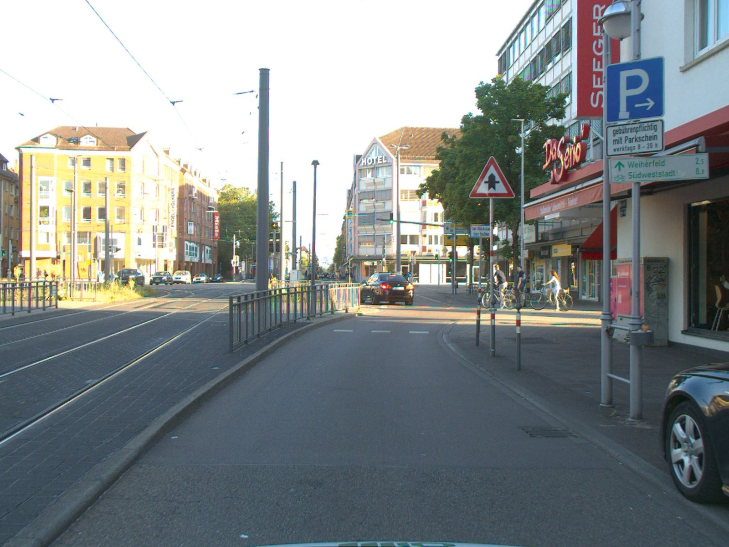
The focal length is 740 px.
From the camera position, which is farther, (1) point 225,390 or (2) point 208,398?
(1) point 225,390

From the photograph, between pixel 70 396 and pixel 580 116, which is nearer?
pixel 70 396

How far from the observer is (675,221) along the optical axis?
14738 millimetres

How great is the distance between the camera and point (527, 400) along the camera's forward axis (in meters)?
9.09

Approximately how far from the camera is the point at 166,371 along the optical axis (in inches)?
414

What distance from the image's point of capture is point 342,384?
34.1 ft

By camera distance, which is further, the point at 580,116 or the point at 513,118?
the point at 513,118

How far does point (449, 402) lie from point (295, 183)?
116 ft

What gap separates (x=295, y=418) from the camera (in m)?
7.88

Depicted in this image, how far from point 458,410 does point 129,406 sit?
3.62 m

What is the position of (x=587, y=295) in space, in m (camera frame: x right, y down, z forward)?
(12.52, 1.19, 41.40)

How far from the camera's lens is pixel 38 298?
79.0ft

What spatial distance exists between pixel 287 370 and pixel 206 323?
912 cm

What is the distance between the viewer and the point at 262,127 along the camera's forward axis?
19.4 m

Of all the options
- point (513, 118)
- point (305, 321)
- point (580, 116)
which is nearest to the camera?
point (580, 116)

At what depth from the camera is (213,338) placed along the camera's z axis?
51.4 ft

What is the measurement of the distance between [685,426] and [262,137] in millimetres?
15643

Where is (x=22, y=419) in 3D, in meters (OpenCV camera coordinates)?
(-3.36, 1.37, 7.20)

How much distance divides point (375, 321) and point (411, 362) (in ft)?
32.7

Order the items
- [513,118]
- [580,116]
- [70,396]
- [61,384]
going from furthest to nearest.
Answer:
[513,118], [580,116], [61,384], [70,396]

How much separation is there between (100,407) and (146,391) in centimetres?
101

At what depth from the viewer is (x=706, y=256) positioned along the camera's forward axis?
1719cm

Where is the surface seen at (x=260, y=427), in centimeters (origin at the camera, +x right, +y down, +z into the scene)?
(-104, 146, 735)
